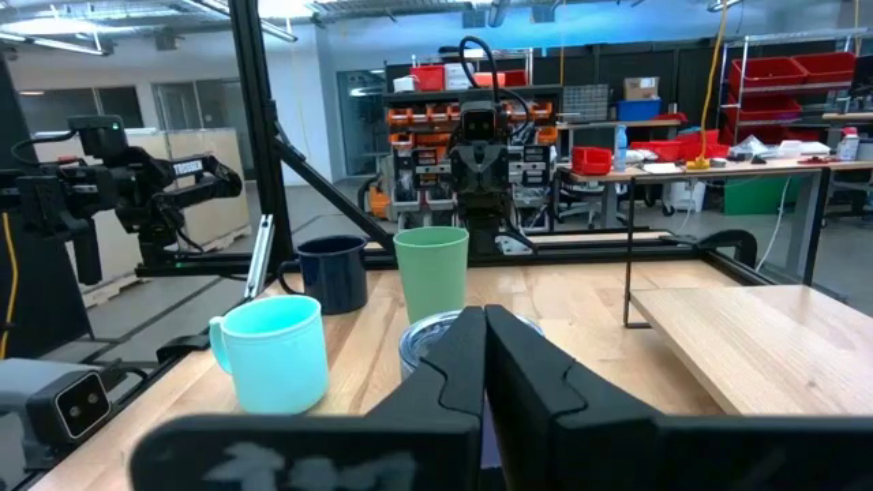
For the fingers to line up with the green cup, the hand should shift 2.7 centimetres left.
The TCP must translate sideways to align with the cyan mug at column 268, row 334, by 14.8 centimetres left.
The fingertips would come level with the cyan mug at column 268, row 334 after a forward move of 21.1 centimetres.
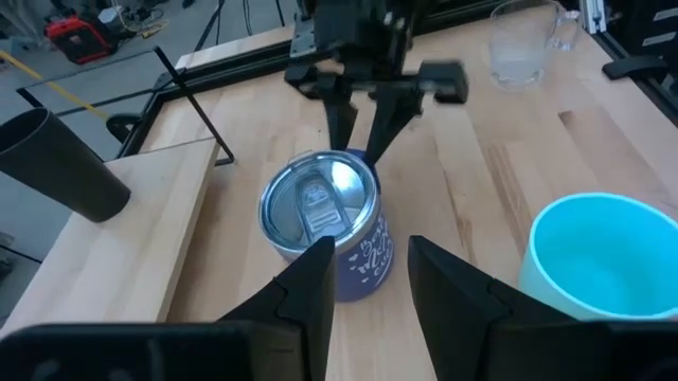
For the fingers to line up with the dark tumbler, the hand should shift 31.3 centimetres left.
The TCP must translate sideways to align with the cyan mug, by 19.3 centimetres right.
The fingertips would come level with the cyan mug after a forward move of 13.6 centimetres.
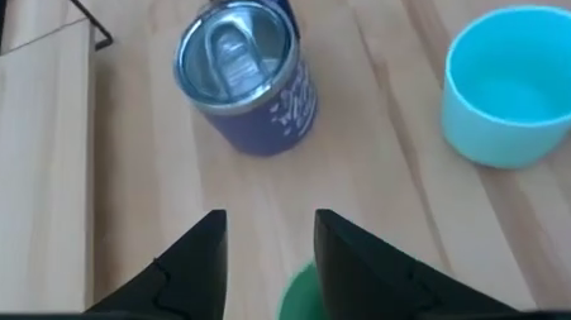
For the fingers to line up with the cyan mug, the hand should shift 20.6 centimetres right.
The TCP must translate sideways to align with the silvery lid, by 1.0 centimetres left.
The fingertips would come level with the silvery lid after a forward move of 23.1 centimetres.
